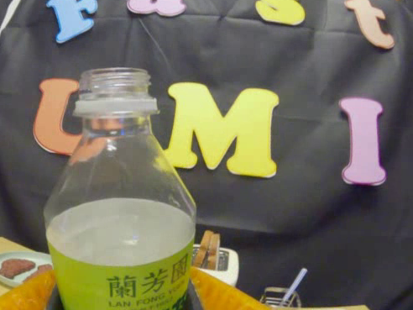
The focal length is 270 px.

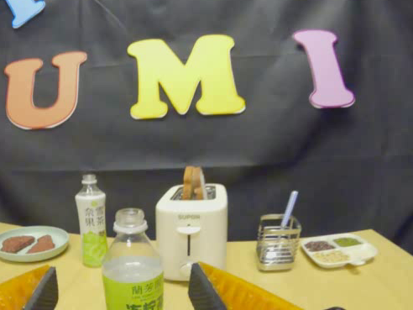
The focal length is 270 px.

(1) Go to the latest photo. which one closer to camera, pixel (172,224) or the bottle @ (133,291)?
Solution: the bottle @ (133,291)
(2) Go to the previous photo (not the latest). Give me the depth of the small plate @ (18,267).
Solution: 19.0 inches
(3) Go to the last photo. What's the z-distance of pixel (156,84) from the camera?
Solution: 30.7 inches
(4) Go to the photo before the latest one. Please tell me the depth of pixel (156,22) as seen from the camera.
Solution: 33.7 inches
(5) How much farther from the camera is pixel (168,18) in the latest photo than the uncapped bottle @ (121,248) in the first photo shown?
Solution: 27.6 inches
